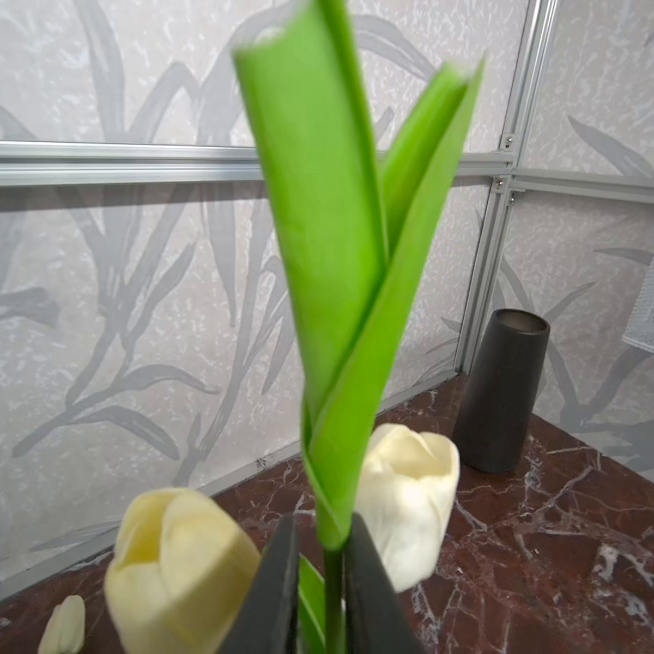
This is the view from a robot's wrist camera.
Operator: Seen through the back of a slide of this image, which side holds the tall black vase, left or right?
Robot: left
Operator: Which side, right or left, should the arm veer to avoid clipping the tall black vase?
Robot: left
